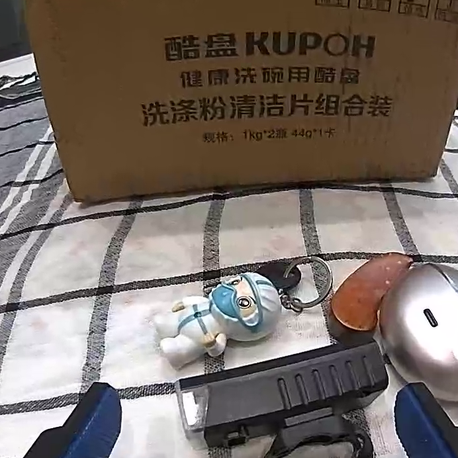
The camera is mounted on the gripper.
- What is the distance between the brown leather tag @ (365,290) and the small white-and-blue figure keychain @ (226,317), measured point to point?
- 2.5 inches
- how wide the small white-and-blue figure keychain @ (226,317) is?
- 1.0 inches
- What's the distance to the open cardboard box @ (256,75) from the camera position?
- 7.1 inches
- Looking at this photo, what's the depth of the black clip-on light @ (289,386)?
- 5.0 inches
